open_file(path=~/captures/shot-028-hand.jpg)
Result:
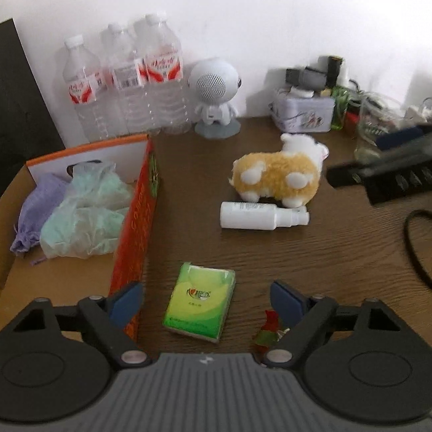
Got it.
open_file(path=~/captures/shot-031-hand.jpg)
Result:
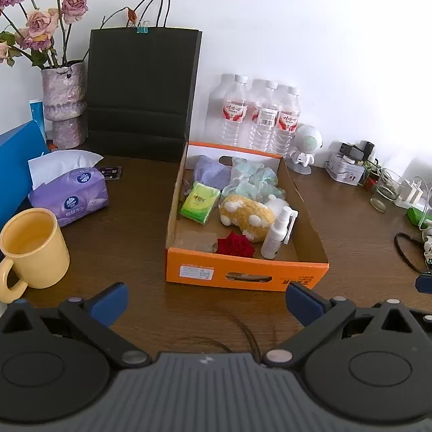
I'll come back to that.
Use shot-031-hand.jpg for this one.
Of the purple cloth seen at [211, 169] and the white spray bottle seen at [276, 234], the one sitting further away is the purple cloth.
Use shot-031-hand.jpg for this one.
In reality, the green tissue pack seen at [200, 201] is 5.0 centimetres wide.
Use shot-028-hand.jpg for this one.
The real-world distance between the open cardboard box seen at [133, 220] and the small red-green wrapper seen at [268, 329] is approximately 15.0 centimetres.
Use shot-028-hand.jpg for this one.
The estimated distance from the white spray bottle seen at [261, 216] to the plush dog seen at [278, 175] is 5.1 centimetres.
